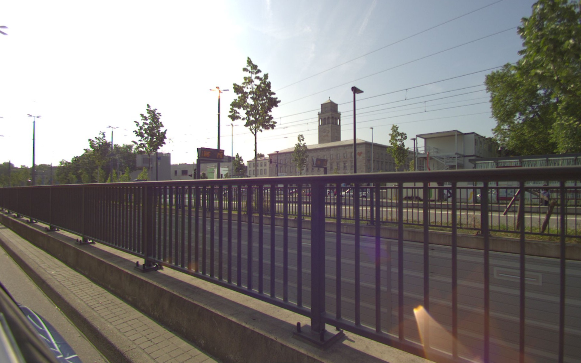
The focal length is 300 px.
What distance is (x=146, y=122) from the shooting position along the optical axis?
1962cm

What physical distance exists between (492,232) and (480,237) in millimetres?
554

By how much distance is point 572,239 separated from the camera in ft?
17.9

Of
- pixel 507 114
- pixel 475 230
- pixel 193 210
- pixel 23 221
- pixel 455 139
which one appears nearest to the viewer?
pixel 475 230

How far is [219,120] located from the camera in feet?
135

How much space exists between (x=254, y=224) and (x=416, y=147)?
3514 centimetres

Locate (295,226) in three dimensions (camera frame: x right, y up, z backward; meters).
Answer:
(0.30, -1.39, -9.35)

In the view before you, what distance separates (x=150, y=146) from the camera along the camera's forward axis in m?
19.0

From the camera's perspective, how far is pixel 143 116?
19012 mm

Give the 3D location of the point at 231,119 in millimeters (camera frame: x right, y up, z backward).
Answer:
(-2242, 2420, -12292)

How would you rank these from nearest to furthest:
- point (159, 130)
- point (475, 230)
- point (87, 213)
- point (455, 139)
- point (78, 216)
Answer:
point (87, 213)
point (78, 216)
point (475, 230)
point (159, 130)
point (455, 139)

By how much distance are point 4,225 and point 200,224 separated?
6659 millimetres

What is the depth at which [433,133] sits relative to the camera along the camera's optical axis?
126 ft

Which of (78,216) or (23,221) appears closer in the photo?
(78,216)

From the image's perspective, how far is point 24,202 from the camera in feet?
29.9

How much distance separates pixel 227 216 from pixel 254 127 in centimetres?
373

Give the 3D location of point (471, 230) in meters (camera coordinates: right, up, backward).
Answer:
(4.70, -1.24, -7.67)

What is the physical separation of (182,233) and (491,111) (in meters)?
49.9

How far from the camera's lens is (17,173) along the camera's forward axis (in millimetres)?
72762

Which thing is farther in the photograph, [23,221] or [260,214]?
[260,214]

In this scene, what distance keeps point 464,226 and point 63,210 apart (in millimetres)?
8256

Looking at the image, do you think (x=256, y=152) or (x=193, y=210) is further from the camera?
(x=193, y=210)

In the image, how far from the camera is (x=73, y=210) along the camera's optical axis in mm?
5494
